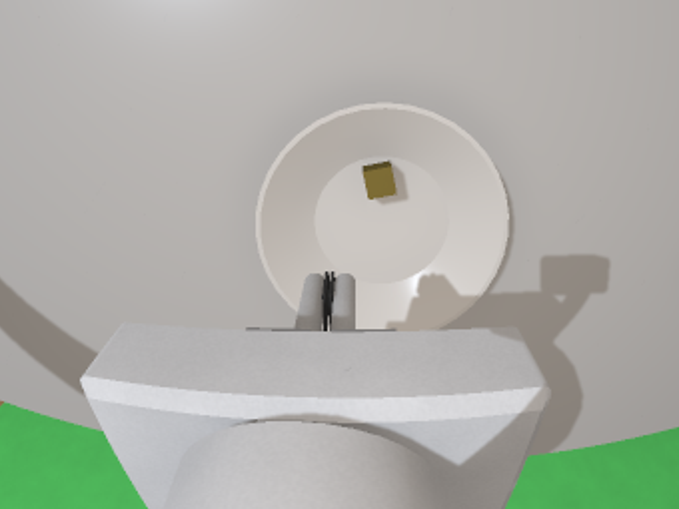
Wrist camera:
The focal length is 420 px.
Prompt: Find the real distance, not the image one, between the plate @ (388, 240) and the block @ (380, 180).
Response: Around 4.7 cm

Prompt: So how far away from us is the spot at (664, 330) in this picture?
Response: Around 29.6 cm

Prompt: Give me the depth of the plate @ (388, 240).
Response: Around 27.1 cm

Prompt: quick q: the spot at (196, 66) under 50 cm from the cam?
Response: Yes

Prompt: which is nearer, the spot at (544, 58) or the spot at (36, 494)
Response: The spot at (544, 58)

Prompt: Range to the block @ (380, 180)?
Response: Around 23.8 cm

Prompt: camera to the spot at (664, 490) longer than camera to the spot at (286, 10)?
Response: Yes

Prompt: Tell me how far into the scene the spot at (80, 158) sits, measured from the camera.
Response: Around 26.3 cm

